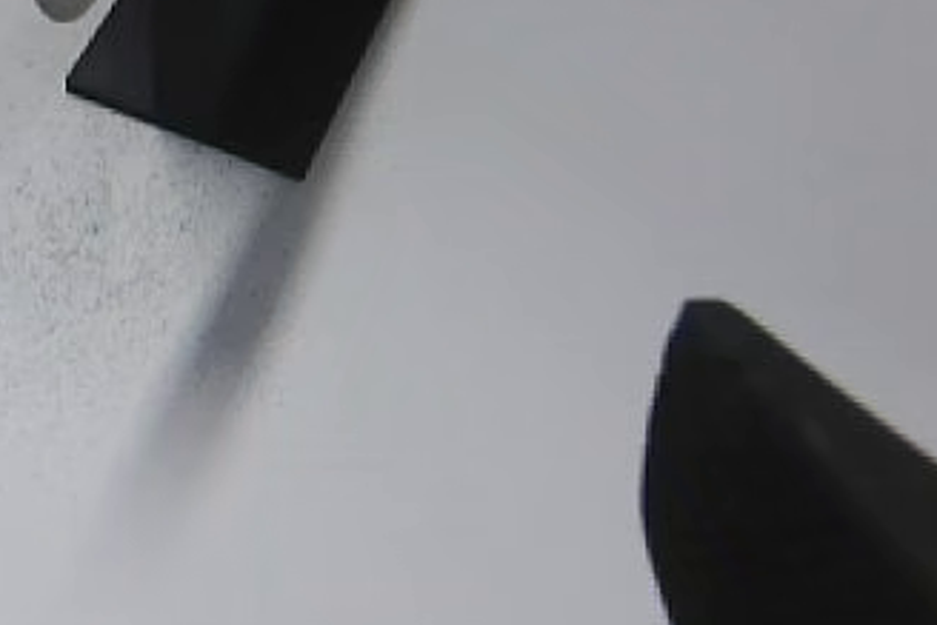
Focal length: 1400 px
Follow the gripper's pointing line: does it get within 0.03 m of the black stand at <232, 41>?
No
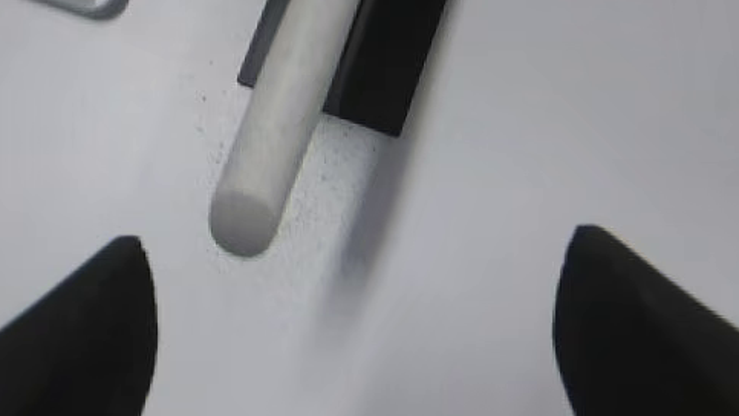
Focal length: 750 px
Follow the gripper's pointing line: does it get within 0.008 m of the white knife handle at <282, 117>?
No
